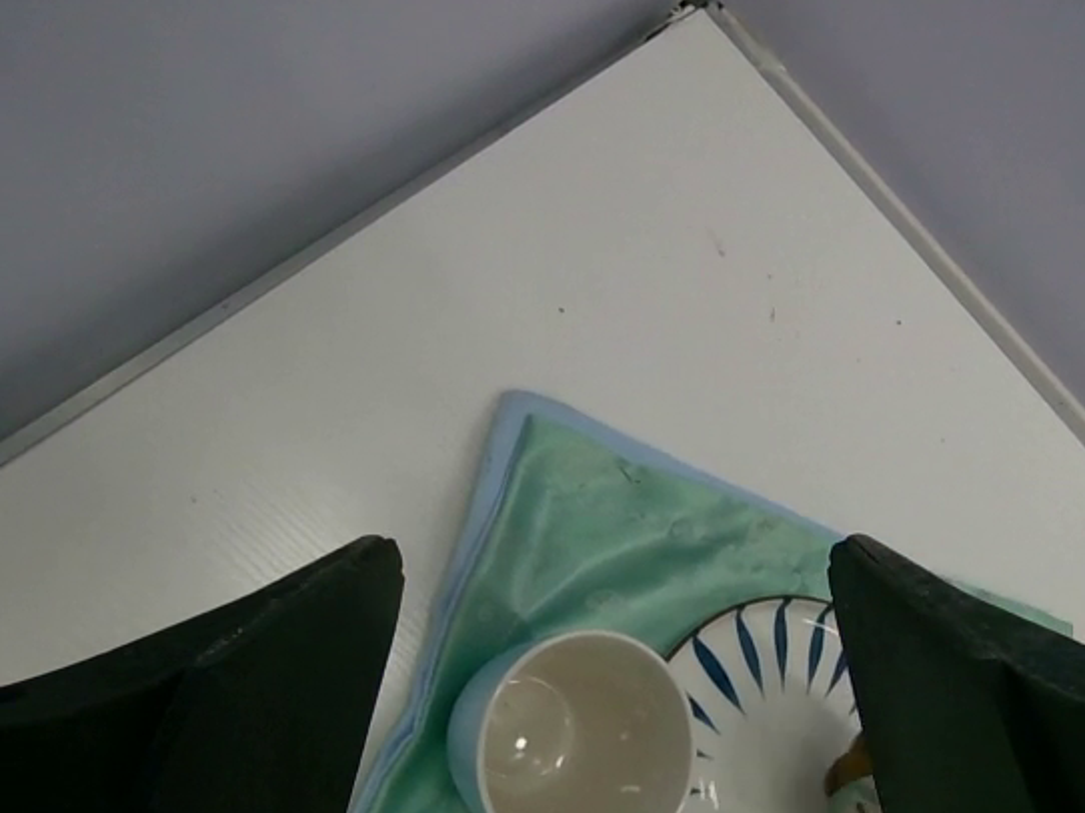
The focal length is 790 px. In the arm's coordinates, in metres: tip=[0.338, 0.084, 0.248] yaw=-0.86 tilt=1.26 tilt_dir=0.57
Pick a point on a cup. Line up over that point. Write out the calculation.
Cup: pixel (571, 741)
Spot straight below the gripper: (430, 655)
Gap right in the image ≈ 0.062 m
Gap up in the image ≈ -0.036 m
Image right, in the arm's axes = (cos(yaw), sin(yaw)) = (cos(-0.86), sin(-0.86)) = (0.652, -0.758)
Image up, in the arm's axes = (-sin(yaw), cos(yaw)) = (0.758, 0.652)
Move = gap right · image right + gap up · image up = 0.062 · (0.652, -0.758) + (-0.036) · (0.758, 0.652) = (0.013, -0.070) m
New position = tip + move = (0.338, 0.084) + (0.013, -0.070) = (0.351, 0.014) m
Length of the move = √(0.013² + (-0.070)²) = 0.071 m
Lined up already (within 0.02 m)? 0.071 ≥ 0.02, so no
